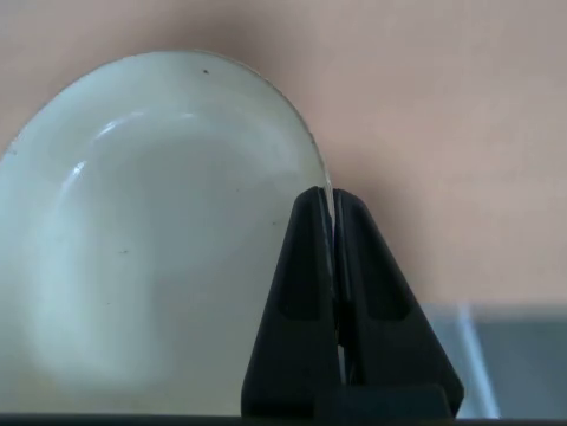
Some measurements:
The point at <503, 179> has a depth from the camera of 16.2 centimeters.
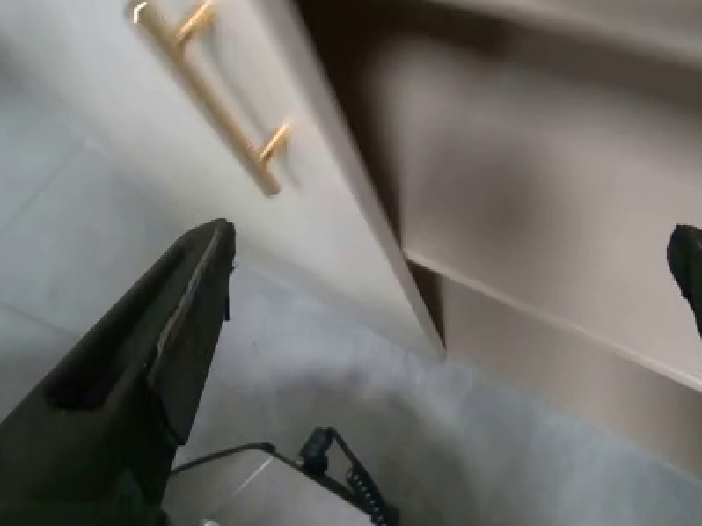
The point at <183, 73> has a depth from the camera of 28.7 centimeters.
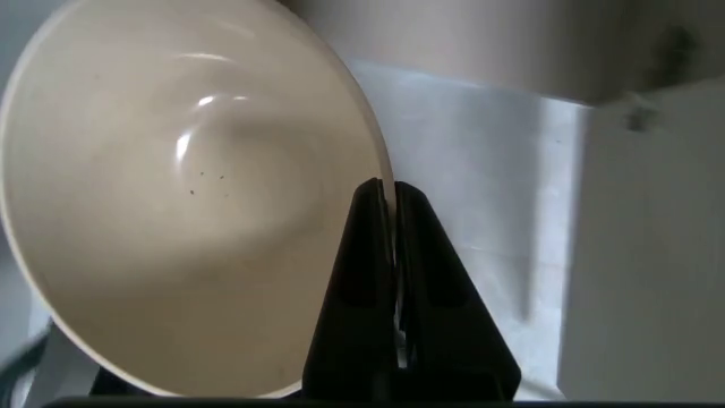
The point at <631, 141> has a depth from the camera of 39.0 centimeters.
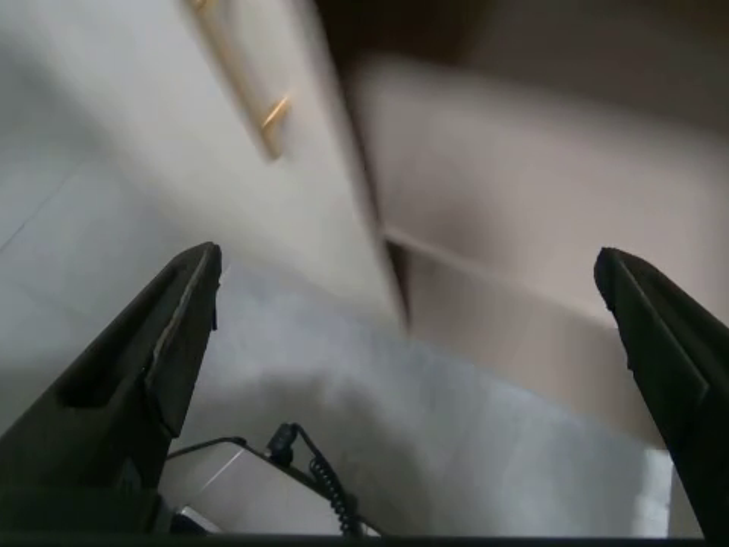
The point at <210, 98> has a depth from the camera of 38.0 centimeters.
